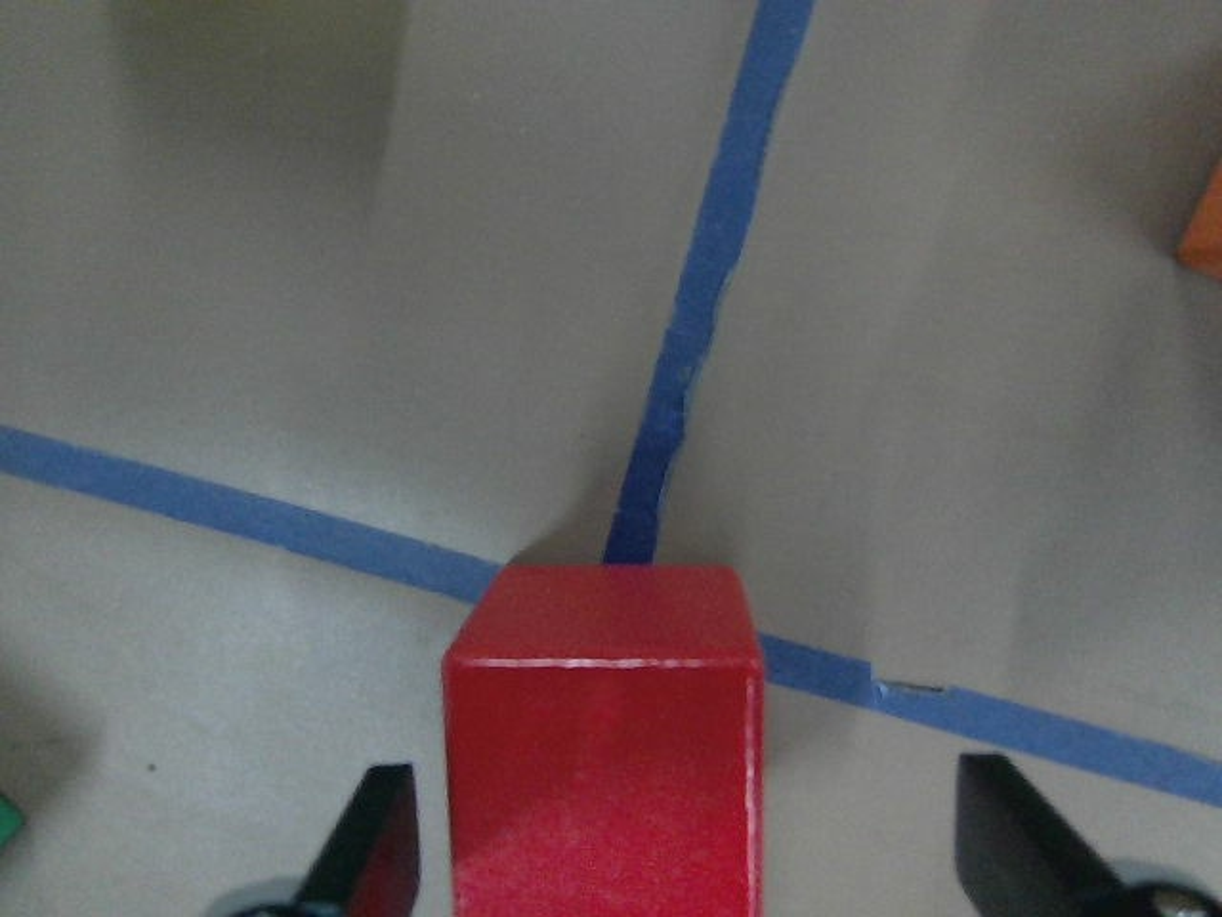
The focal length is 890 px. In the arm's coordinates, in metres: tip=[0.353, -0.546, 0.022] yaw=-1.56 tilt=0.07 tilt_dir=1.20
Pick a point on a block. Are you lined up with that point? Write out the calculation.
Block: pixel (707, 860)
Where the gripper would land: (680, 778)
Offset right in the picture: about 0.004 m
Offset up in the picture: about -0.003 m
Picture right, in the arm's axes = (cos(yaw), sin(yaw)) = (cos(-1.56), sin(-1.56)) = (0.011, -1.000)
Picture up, in the arm's axes = (-sin(yaw), cos(yaw)) = (1.000, 0.011)
Move = offset right * picture right + offset up * picture up = 0.004 * (0.011, -1.000) + (-0.003) * (1.000, 0.011) = (-0.003, -0.004) m
New position = tip + move = (0.353, -0.546) + (-0.003, -0.004) = (0.350, -0.550) m
Distance to move = sqrt((-0.003)^2 + (-0.004)^2) = 0.005 m
Lined up (within 0.02 m)? 0.005 < 0.02, so yes
